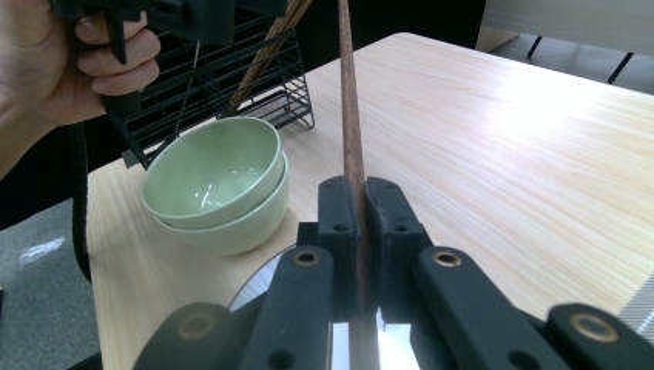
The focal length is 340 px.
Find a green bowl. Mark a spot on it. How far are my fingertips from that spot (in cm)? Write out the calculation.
Where the fingertips would meet: pixel (352, 203), depth ≈ 11.2 cm
Green bowl: pixel (215, 173), depth ≈ 33.7 cm
Ahead = object depth − fingertip depth = 33.7 − 11.2 = 22.5 cm
Right of the fingertips ≈ -12.0 cm
Down from the fingertips ≈ -1.7 cm
Total distance = √(ahead² + right² + down²) = √(22.5² + (-12.0)² + (-1.7)²) = 25.6 cm
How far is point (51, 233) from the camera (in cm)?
137.7
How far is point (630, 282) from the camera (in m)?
0.23
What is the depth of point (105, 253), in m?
0.34
